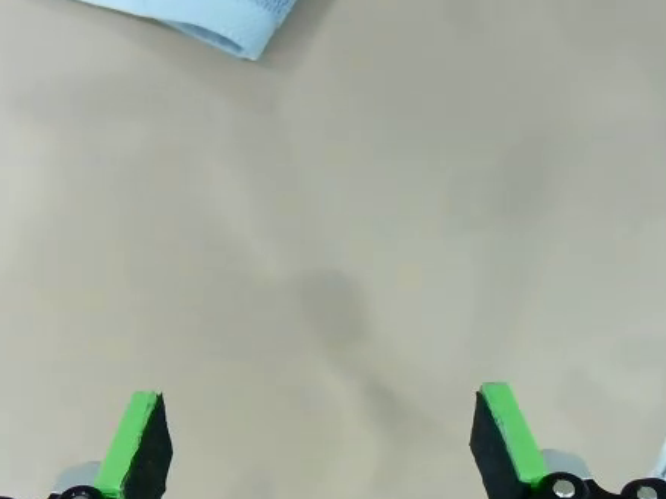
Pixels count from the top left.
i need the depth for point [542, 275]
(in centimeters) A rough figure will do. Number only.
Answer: 24
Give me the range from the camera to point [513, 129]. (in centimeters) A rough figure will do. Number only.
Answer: 24
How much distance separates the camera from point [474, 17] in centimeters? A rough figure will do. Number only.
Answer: 24
